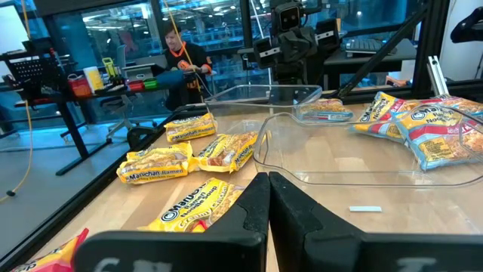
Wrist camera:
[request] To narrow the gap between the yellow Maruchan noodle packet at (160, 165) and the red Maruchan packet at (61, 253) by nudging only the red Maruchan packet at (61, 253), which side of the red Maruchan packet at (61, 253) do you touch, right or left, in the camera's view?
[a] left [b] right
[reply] a
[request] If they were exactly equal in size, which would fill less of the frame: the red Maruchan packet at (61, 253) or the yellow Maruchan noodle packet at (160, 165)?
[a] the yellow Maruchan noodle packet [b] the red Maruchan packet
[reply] a
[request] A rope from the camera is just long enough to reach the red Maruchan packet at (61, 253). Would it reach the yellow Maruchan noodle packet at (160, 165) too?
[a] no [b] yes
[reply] a
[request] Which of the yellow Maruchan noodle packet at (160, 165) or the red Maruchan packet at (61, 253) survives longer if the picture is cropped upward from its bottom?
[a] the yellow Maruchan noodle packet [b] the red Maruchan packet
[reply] a
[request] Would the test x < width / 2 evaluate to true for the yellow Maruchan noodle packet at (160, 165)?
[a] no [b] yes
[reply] b
